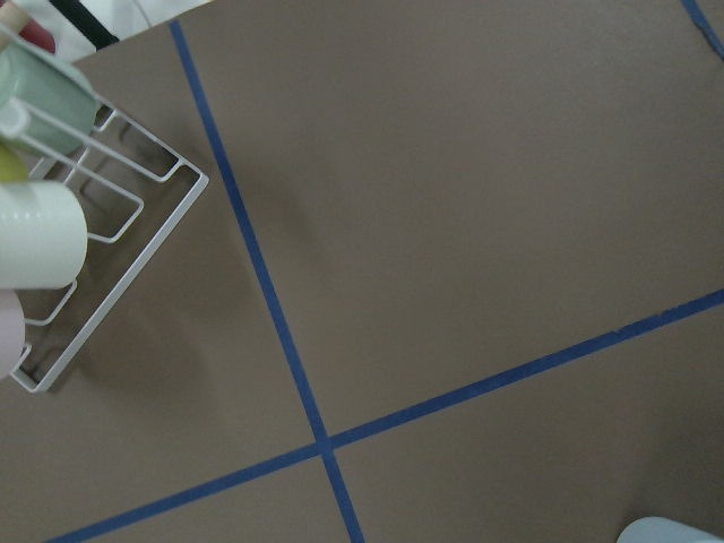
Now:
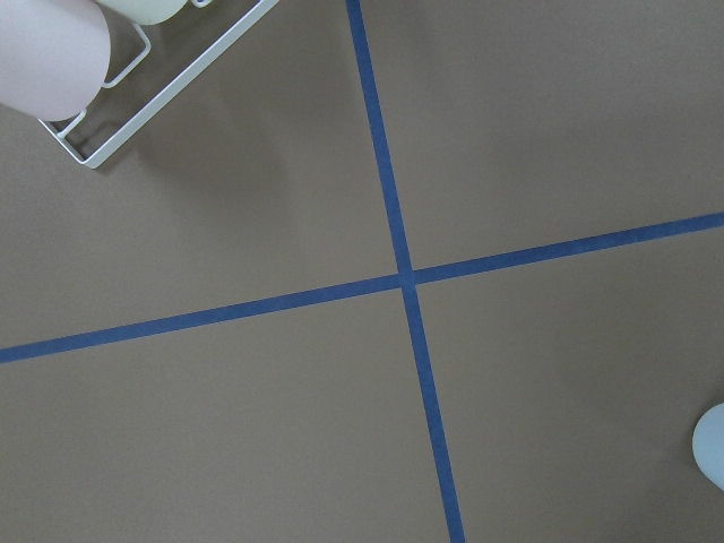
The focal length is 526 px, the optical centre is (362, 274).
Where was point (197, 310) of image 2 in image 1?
[146, 504]
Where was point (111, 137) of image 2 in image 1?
[55, 363]
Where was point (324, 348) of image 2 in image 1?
[260, 523]
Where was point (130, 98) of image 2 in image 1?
[68, 325]
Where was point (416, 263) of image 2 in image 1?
[331, 429]
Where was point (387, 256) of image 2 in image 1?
[303, 427]
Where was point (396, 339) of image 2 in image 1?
[323, 505]
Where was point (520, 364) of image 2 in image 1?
[440, 511]
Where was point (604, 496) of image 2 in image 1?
out of view
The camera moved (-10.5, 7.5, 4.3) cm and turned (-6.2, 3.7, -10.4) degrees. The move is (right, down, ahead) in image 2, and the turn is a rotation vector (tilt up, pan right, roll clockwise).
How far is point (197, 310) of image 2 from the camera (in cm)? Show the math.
In image 1: (146, 504)
Lens distortion: small
With the camera's turn undone = (146, 504) rotated by (6.2, -3.7, 10.4) degrees = (81, 400)
Shift in x = 81 - 197 = -116 px
Pixels from centre = 81 - 362 = -281 px
Depth = (focal length * move right - pixels from centre * move ahead) / shift = (526 * (-10.5) - (-281) * 4.3) / (-116) = (-5523 - (-1208.3)) / (-116) = -4314.7 / (-116) = 37.2 cm
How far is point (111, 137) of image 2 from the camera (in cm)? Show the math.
In image 1: (55, 363)
Lens distortion: small
With the camera's turn undone = (55, 363) rotated by (6.2, -3.7, 10.4) degrees = (4, 246)
Shift in y = 246 - 137 = 109 px
Pixels from centre = 246 - 274 = -28 px
Depth = (focal length * move down - pixels from centre * move ahead) / shift = (526 * 7.5 - (-28) * 4.3) / 109 = (3945 - (-120.4)) / 109 = 4065.4 / 109 = 37.3 cm
